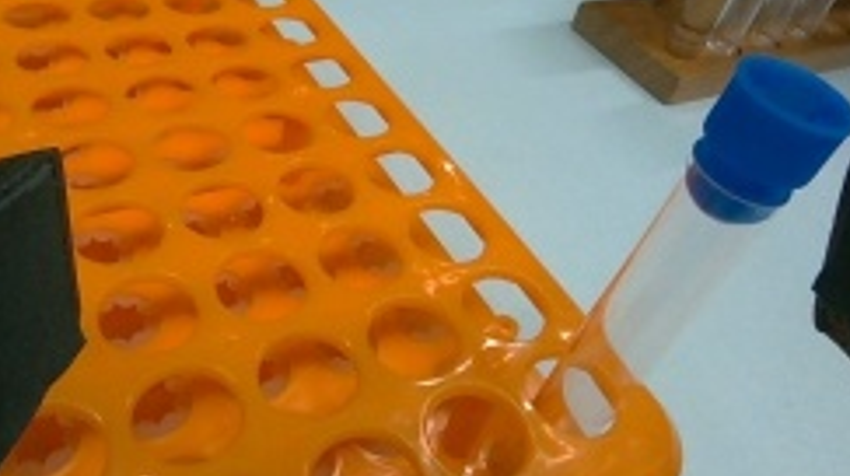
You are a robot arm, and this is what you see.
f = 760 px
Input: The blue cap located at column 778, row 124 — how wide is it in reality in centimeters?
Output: 1.5 centimetres.
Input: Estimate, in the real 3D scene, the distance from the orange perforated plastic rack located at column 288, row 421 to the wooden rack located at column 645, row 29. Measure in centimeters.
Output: 27.9 centimetres.
